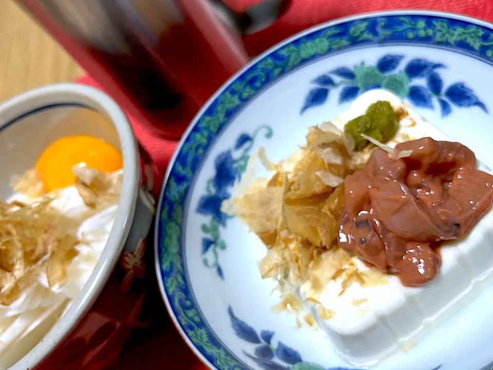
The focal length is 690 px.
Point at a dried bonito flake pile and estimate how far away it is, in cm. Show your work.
Location: (302, 210)
Opposite edges: (308, 130), (311, 298)
Size in pixels = sqrt((311 - 308)**2 + (298 - 130)**2) = 168 px
Actual size ~ 6.6 cm
Distance = focal length * actual size / size in pixels = 690 * 6.6 / 168 = 27.1 cm
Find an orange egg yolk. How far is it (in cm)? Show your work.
Location: (73, 156)
Opposite edges: (37, 170), (117, 149)
Size in pixels = sqrt((117 - 37)**2 + (170 - 149)**2) = 83 px
Actual size ~ 3.7 cm
Distance = focal length * actual size / size in pixels = 690 * 3.7 / 83 = 30.8 cm
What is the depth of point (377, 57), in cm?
29.0
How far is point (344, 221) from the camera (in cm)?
26.0
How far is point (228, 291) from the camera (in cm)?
27.5
